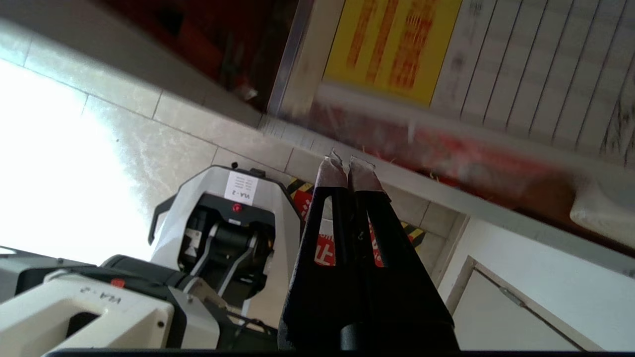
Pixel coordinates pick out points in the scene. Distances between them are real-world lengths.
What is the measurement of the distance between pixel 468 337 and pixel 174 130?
1.353 meters

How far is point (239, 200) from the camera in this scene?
1086mm

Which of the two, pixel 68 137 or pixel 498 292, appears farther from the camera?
pixel 68 137

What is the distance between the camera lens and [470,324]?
106.7cm

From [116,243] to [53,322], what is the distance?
118.6 centimetres

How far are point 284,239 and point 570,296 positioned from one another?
75.8 cm

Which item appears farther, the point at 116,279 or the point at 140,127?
the point at 140,127

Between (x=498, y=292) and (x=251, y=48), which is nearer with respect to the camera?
(x=251, y=48)

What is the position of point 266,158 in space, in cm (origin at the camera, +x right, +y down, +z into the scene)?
(-22.5, -9.8, 137.1)

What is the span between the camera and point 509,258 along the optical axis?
37.97 inches

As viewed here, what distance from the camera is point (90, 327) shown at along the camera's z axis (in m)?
0.409

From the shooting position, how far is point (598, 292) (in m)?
0.638

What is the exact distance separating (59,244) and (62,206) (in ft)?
0.609

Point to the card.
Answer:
[535,75]

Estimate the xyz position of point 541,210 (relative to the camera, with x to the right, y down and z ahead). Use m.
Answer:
(0.247, 0.032, 0.360)

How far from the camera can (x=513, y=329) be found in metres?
0.889

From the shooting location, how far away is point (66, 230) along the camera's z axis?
1482mm

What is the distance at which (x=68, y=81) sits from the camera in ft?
4.599
